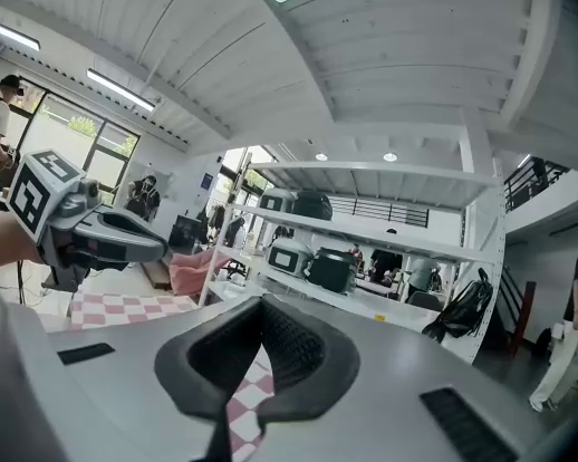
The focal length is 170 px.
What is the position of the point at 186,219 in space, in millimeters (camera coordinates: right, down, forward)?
(-2668, -263, 3914)

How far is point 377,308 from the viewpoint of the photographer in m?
0.936

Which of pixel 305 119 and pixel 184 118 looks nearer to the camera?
pixel 305 119

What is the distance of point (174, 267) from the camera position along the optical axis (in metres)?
1.904

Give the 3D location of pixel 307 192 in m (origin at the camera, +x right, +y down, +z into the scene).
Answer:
(0.161, -0.326, 1.417)

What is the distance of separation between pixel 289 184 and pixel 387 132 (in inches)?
49.28

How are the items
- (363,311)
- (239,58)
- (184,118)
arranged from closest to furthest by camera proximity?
(363,311) → (239,58) → (184,118)

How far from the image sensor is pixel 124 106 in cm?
198.7

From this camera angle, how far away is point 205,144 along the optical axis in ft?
10.469

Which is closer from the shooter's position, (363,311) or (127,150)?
(363,311)

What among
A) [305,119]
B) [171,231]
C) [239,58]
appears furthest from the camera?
[171,231]

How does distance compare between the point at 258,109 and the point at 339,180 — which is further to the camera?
the point at 258,109

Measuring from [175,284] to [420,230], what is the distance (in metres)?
7.238

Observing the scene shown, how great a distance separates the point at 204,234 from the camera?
15.234ft

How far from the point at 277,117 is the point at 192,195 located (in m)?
3.282

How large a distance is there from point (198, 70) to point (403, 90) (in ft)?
7.675

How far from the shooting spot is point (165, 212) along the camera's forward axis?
137.56 inches

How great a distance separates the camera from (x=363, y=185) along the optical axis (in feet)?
4.421

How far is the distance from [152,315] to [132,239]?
0.717 meters

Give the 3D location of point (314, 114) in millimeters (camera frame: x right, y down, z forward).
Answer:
(370, -1505, 1902)

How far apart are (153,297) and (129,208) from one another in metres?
2.130

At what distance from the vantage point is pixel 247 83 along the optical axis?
1524mm

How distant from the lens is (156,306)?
648mm
